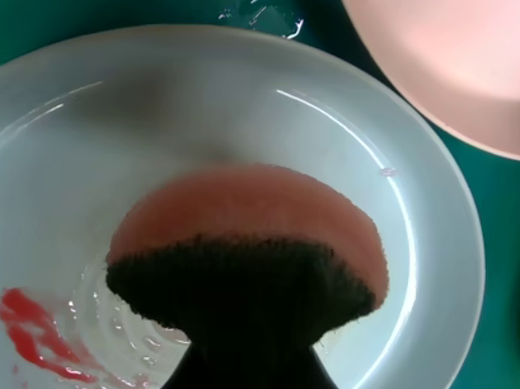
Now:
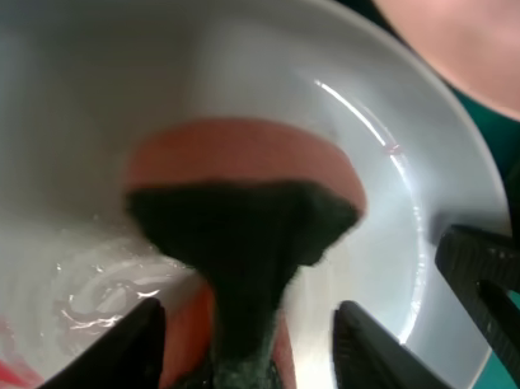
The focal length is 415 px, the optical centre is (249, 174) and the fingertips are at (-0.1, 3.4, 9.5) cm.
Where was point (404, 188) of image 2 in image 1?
[398, 210]
